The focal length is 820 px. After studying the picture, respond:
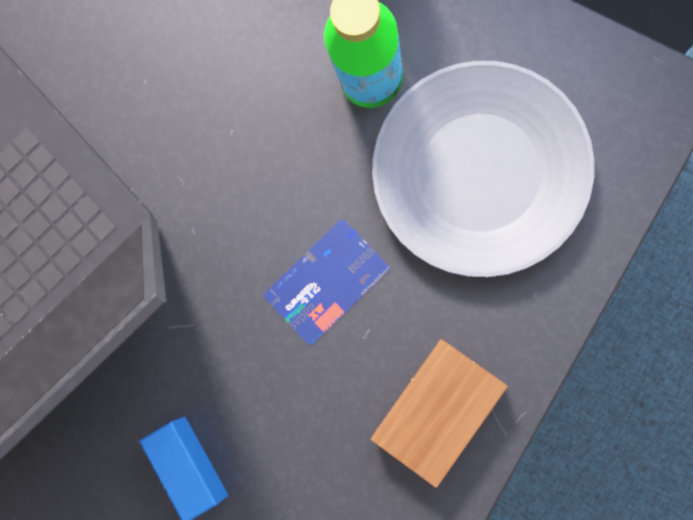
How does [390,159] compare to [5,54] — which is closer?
[390,159]

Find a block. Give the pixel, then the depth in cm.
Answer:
(183, 469), 59.6 cm

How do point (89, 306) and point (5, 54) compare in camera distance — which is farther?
point (5, 54)

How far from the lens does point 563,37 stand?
62.9cm

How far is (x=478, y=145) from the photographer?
0.625 m

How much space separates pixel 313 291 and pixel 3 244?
25.0cm

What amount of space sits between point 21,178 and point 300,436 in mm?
301

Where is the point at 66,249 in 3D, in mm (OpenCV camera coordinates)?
(-220, -8, 643)

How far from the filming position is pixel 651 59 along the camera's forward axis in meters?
0.620

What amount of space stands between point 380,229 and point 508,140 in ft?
0.383

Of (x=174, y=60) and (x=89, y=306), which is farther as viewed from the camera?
(x=174, y=60)

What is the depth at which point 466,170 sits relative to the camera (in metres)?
0.624

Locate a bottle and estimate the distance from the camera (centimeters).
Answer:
[364, 51], 53.1 centimeters

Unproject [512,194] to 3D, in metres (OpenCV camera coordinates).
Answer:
(0.124, -0.049, 0.619)

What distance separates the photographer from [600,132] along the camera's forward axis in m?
0.620

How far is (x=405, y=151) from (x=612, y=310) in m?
0.824

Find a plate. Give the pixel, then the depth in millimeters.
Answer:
(483, 168), 623 millimeters

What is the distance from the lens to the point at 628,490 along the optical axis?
1309 mm

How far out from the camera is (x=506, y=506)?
1.327 meters

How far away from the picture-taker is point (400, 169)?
621 mm

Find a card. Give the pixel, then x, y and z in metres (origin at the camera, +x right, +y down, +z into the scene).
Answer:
(326,282), at (-0.015, 0.017, 0.632)
